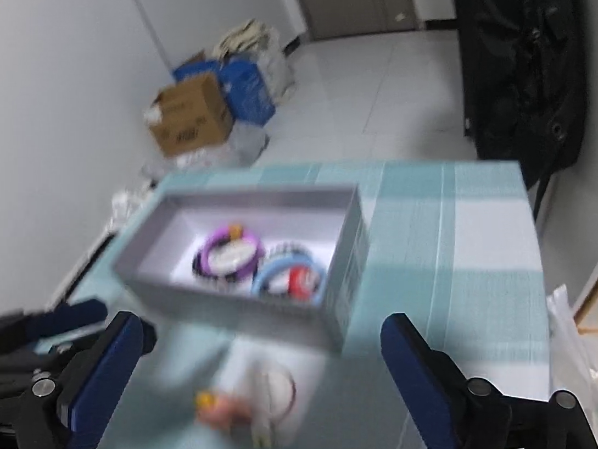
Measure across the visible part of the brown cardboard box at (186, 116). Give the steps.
Actual size ≈ 28.8 cm
Edges: (151, 131), (225, 102)
Apparent size = √((225 − 151)² + (131 − 102)²) = 79 px
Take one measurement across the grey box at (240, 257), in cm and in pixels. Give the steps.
Actual size ≈ 11.0 cm
Edges: (227, 328), (253, 188)
Apparent size = √((253 − 227)² + (328 − 188)²) = 142 px
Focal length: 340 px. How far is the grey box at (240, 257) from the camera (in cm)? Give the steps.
Depth = focal length × actual size / apparent size = 340 × 11.0 / 142 = 26.3 cm
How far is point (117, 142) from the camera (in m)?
1.128
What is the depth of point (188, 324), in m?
0.264
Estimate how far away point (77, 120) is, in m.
0.974
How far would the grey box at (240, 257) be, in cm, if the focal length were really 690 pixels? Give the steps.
Depth = focal length × actual size / apparent size = 690 × 11.0 / 142 = 53.5 cm
